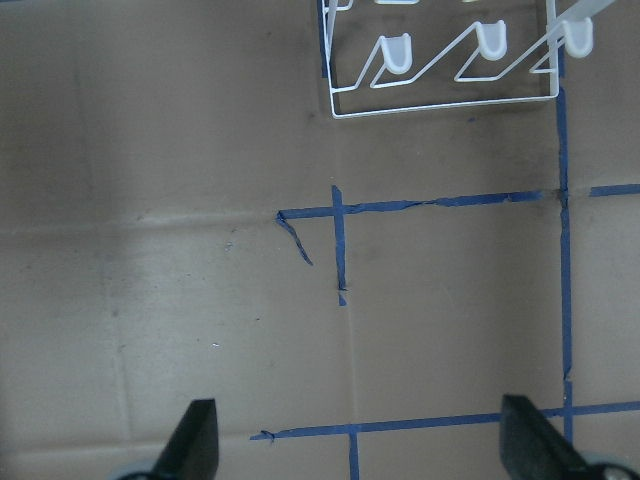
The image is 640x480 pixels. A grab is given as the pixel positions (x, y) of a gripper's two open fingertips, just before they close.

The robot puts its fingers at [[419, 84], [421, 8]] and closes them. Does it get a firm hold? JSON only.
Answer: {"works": false, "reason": "misses"}

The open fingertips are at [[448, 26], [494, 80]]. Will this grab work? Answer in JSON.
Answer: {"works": true}

